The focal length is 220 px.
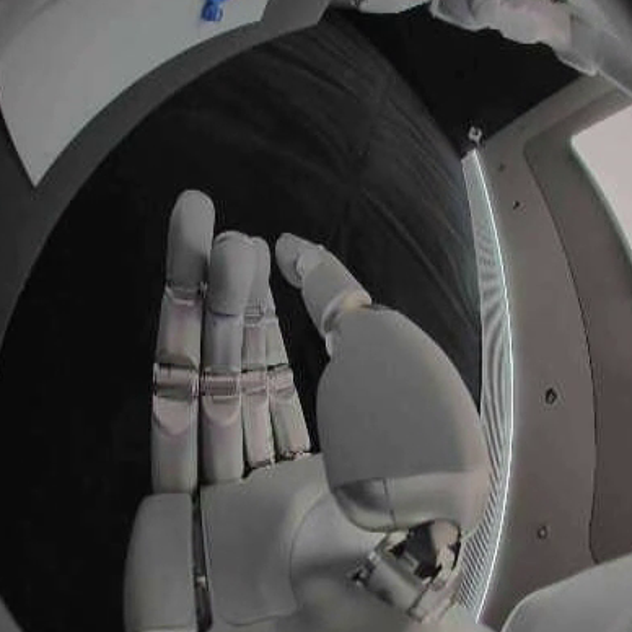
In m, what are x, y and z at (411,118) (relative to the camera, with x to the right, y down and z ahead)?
(0.892, -1.492, 1.657)

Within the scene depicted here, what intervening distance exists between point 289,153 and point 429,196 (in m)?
1.15

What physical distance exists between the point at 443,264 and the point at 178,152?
1.53 meters

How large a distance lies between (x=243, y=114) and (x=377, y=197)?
0.71 meters

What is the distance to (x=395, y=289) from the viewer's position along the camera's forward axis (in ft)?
3.29

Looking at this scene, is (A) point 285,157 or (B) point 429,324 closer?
(A) point 285,157

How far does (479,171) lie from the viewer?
202.1cm

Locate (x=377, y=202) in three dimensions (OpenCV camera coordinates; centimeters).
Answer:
(31.4, -46.8, 106.0)

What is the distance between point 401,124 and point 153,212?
1830mm

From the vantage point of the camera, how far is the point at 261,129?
0.76 m

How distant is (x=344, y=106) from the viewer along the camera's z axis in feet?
3.62

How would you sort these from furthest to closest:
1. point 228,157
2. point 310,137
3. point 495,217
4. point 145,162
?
point 495,217 → point 310,137 → point 228,157 → point 145,162

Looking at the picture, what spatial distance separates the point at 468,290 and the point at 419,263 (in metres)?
0.71

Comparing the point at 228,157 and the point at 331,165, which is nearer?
the point at 228,157

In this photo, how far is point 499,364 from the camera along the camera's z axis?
50.37 inches

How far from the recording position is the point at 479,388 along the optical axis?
1346 mm

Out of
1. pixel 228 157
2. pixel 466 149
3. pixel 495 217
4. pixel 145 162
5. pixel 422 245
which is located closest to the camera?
pixel 145 162

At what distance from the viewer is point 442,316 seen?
1.20 m

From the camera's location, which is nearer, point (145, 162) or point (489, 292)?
point (145, 162)

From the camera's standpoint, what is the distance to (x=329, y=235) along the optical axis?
33.43 inches

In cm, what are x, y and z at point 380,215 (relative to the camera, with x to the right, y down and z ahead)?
(32.5, -40.8, 105.2)

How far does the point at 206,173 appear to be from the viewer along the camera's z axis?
617 mm

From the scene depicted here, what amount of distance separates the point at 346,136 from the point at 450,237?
1.04 m
